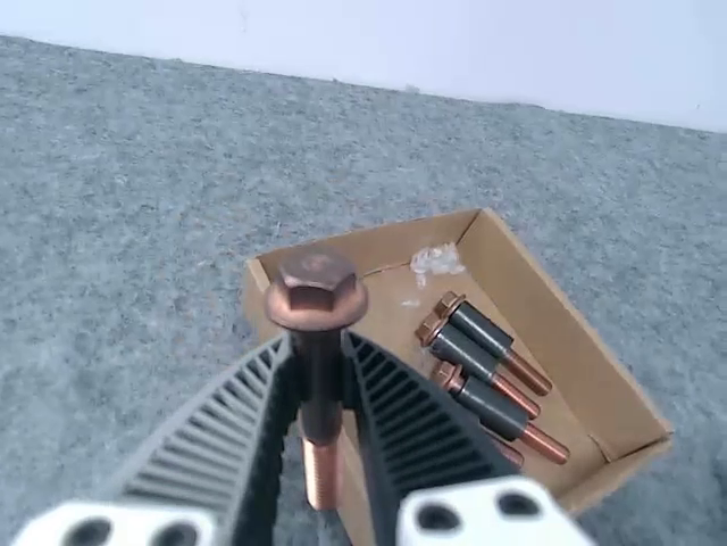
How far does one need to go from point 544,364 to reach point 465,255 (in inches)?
3.67

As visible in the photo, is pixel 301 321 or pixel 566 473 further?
pixel 566 473

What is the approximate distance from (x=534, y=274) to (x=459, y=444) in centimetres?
26.8

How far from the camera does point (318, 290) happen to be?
10.2 centimetres

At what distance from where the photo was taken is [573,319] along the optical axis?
0.318 metres

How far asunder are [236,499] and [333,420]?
0.056 meters

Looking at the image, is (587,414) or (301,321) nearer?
(301,321)

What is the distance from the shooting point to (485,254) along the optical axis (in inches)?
14.35

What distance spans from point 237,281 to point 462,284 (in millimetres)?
157

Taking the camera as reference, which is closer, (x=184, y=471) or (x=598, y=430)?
(x=184, y=471)

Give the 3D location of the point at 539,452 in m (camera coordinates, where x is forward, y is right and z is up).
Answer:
(0.295, 0.105, -0.104)

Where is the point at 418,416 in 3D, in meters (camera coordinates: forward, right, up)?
(0.095, 0.012, -0.027)

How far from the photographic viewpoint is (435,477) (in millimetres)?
82

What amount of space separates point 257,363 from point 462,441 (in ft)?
0.154

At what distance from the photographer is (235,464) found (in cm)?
8.6

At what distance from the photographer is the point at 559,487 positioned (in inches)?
11.55

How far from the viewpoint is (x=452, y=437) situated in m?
0.088

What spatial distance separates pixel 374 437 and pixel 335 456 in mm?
61

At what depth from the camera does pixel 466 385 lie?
11.48 inches

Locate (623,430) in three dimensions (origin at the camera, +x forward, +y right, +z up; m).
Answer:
(0.301, 0.157, -0.093)

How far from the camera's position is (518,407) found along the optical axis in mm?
295
